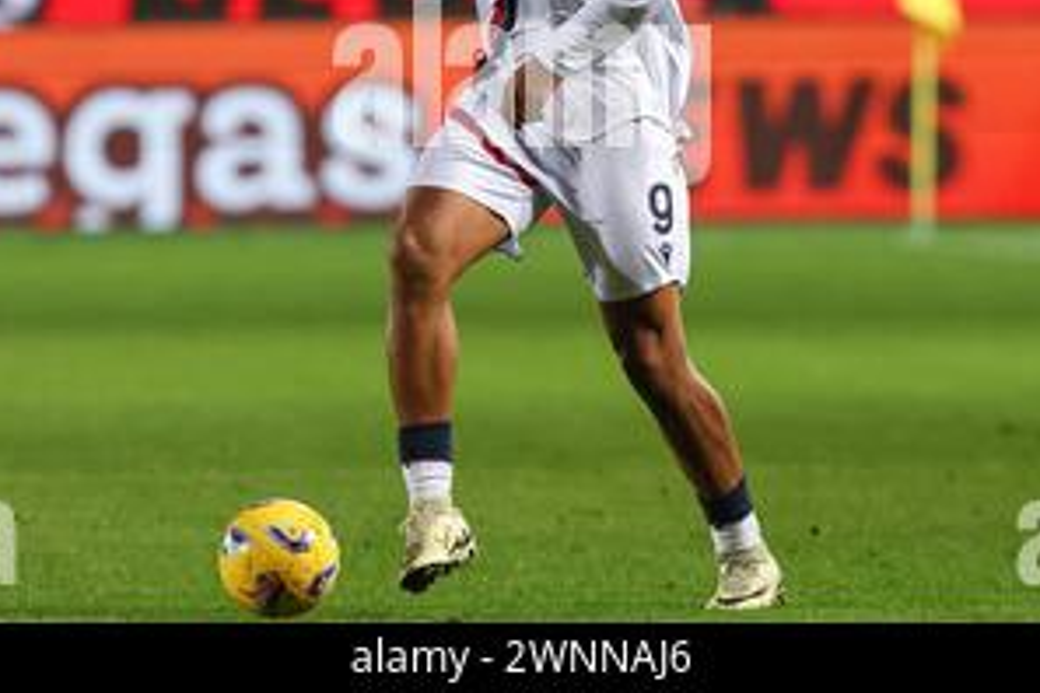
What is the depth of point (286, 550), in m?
9.414
